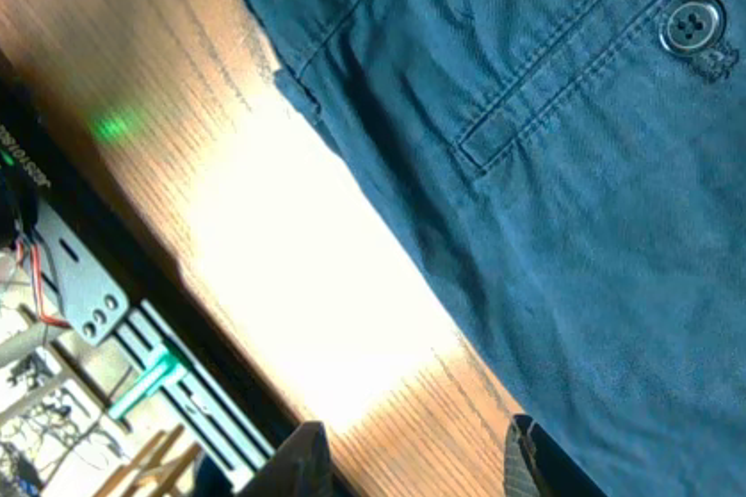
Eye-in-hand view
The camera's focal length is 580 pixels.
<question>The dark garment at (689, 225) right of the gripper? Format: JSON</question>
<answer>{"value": true}</answer>
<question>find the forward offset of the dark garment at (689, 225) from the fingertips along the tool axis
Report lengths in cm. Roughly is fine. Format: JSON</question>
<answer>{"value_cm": 9}</answer>
